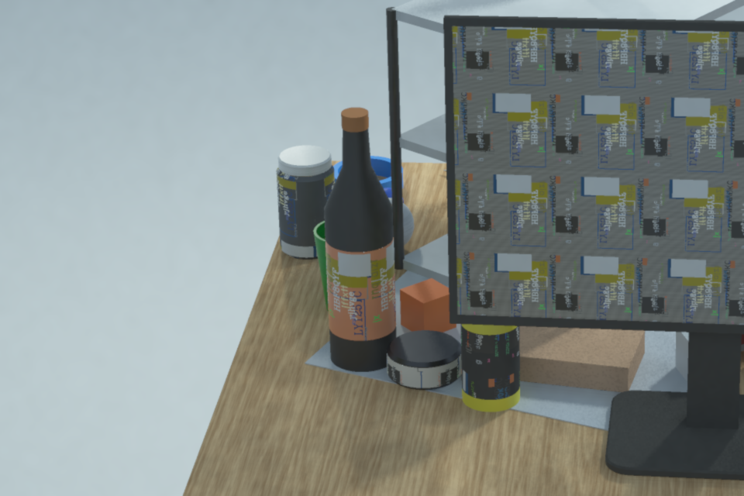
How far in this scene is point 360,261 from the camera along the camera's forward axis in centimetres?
285.9

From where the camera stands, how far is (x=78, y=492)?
4401 millimetres

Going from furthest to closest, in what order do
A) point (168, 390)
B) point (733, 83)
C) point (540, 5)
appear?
1. point (168, 390)
2. point (540, 5)
3. point (733, 83)

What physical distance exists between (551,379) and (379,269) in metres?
0.23

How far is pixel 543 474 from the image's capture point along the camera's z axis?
2.71m

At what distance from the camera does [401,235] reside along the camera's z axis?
313.4 cm

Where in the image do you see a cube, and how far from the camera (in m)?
(425, 307), 2.971 m

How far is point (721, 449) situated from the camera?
8.926 feet

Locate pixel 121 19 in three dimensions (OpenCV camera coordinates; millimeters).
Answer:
(-625, -569, 6457)

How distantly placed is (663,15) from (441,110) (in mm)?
2903

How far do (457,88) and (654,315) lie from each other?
1.055 feet

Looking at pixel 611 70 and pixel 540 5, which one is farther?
pixel 540 5

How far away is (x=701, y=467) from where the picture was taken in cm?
268.8

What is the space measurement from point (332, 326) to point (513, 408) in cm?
23.2

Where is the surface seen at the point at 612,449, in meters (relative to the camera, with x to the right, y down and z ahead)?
(0.253, 0.212, 2.726)

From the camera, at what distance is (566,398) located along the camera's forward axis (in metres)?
2.85

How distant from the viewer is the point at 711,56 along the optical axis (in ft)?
8.43

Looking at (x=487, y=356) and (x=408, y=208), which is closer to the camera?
(x=487, y=356)
